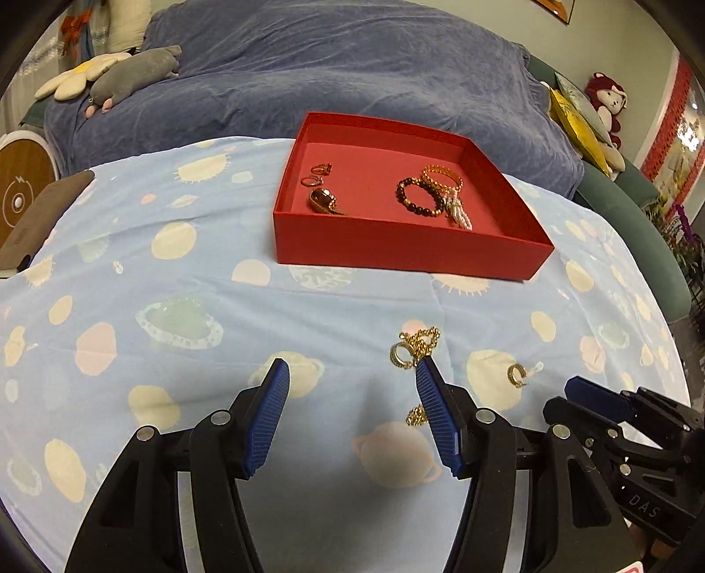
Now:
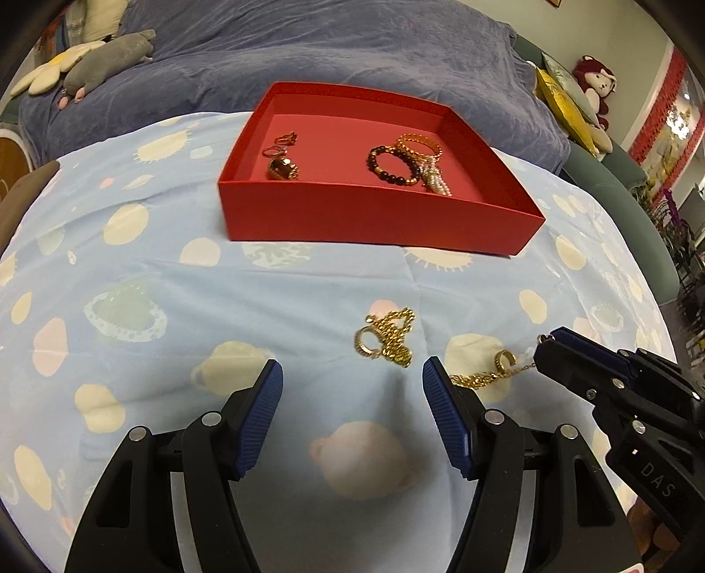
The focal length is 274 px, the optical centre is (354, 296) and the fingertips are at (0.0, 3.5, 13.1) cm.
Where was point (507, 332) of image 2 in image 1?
[520, 349]
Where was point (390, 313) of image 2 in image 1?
[420, 331]
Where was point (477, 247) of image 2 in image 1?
[494, 273]
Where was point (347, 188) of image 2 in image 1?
[382, 223]
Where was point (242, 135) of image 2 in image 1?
[287, 167]
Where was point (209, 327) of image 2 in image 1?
[264, 339]
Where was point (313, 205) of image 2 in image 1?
[356, 236]
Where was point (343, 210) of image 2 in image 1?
[381, 242]
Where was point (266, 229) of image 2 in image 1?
[311, 255]
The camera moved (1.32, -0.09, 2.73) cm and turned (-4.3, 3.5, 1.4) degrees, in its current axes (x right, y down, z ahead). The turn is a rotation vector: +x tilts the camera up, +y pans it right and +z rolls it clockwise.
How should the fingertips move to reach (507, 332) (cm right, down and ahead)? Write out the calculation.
Match in image 1: (520, 349)
Lens distortion: too large to triangulate
Depth by eye ~ 17.5 cm
Right of the camera ~ 11.2 cm
Down from the camera ~ 2.6 cm
From the fingertips = (right, down, depth) - fingertips = (11.2, 2.6, 17.5) - (0.0, 3.5, 13.1) = (11.2, -0.9, 4.4) cm
Between the fingers? no
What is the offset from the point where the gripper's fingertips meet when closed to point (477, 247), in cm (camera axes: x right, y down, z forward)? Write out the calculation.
Match in image 1: (494, 273)
Lens distortion: too large to triangulate
Depth by eye ~ 20.3 cm
Right of the camera ~ 10.0 cm
Down from the camera ~ -3.9 cm
From the fingertips = (right, down, depth) - fingertips = (10.0, -3.9, 20.3) - (0.0, 3.5, 13.1) = (10.0, -7.4, 7.2) cm
Between the fingers? no
